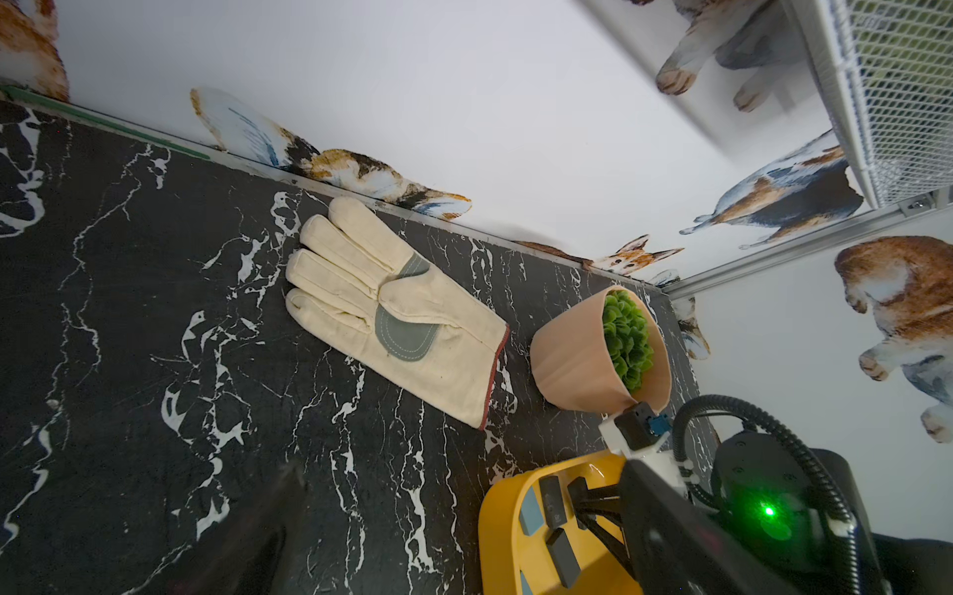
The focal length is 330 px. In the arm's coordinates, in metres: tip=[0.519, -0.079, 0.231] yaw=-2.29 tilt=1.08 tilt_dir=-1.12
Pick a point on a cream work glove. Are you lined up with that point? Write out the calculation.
Cream work glove: pixel (372, 298)
Spot straight below the gripper: (294, 477)
Error right in the image ~ 0.034 m
Error up in the image ~ 0.144 m
Image right, in the arm's axes = (cos(yaw), sin(yaw)) = (cos(-2.29), sin(-2.29)) = (-0.659, -0.752)
Image up, in the arm's axes = (-sin(yaw), cos(yaw)) = (0.752, -0.659)
Move = error right * image right + error up * image up = 0.034 * (-0.659, -0.752) + 0.144 * (0.752, -0.659) = (0.086, -0.120) m
Goal = tip + move = (0.519, -0.079) + (0.086, -0.120) = (0.605, -0.199) m
Distance to move = sqrt(0.086**2 + (-0.120)**2) = 0.148 m
Lined up (within 0.02 m)? 0.148 >= 0.02, so no
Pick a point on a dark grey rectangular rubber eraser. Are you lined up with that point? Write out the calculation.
Dark grey rectangular rubber eraser: pixel (557, 542)
Spot straight below the gripper: (294, 477)
Error right in the image ~ 0.270 m
Error up in the image ~ -0.058 m
Image right, in the arm's axes = (cos(yaw), sin(yaw)) = (cos(-2.29), sin(-2.29)) = (-0.659, -0.752)
Image up, in the arm's axes = (-sin(yaw), cos(yaw)) = (0.752, -0.659)
Move = error right * image right + error up * image up = 0.270 * (-0.659, -0.752) + (-0.058) * (0.752, -0.659) = (-0.222, -0.165) m
Goal = tip + move = (0.519, -0.079) + (-0.222, -0.165) = (0.297, -0.244) m
Distance to move = sqrt((-0.222)**2 + (-0.165)**2) = 0.277 m
Lined up (within 0.02 m)? 0.277 >= 0.02, so no
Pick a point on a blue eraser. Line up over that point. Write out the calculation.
Blue eraser: pixel (531, 515)
Spot straight below the gripper: (294, 477)
Error right in the image ~ 0.234 m
Error up in the image ~ -0.033 m
Image right, in the arm's axes = (cos(yaw), sin(yaw)) = (cos(-2.29), sin(-2.29)) = (-0.659, -0.752)
Image up, in the arm's axes = (-sin(yaw), cos(yaw)) = (0.752, -0.659)
Move = error right * image right + error up * image up = 0.234 * (-0.659, -0.752) + (-0.033) * (0.752, -0.659) = (-0.179, -0.154) m
Goal = tip + move = (0.519, -0.079) + (-0.179, -0.154) = (0.340, -0.233) m
Distance to move = sqrt((-0.179)**2 + (-0.154)**2) = 0.236 m
Lined up already (within 0.02 m)? 0.236 >= 0.02, so no
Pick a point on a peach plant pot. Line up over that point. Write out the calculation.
Peach plant pot: pixel (571, 362)
Spot straight below the gripper: (294, 477)
Error right in the image ~ 0.246 m
Error up in the image ~ 0.106 m
Image right, in the arm's axes = (cos(yaw), sin(yaw)) = (cos(-2.29), sin(-2.29)) = (-0.659, -0.752)
Image up, in the arm's axes = (-sin(yaw), cos(yaw)) = (0.752, -0.659)
Move = error right * image right + error up * image up = 0.246 * (-0.659, -0.752) + 0.106 * (0.752, -0.659) = (-0.082, -0.255) m
Goal = tip + move = (0.519, -0.079) + (-0.082, -0.255) = (0.437, -0.334) m
Distance to move = sqrt((-0.082)**2 + (-0.255)**2) = 0.268 m
Lined up already (within 0.02 m)? 0.268 >= 0.02, so no
